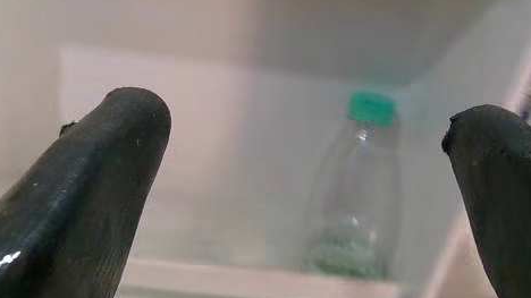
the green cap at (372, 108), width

Around 1.9 cm.

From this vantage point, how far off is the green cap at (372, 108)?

Around 29.0 cm.

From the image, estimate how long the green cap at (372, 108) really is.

Around 2.9 cm.

